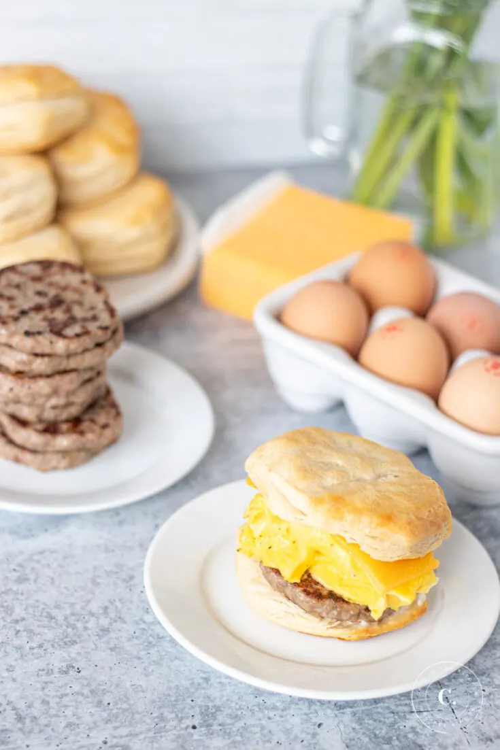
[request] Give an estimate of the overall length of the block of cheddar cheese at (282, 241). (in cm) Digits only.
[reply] 12.7
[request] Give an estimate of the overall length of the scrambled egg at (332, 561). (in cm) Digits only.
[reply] 8.3
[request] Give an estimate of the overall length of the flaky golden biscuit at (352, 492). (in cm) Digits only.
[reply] 9.0
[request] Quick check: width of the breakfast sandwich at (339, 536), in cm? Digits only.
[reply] 9.1
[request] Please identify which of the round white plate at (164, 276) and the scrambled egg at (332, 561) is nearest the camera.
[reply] scrambled egg
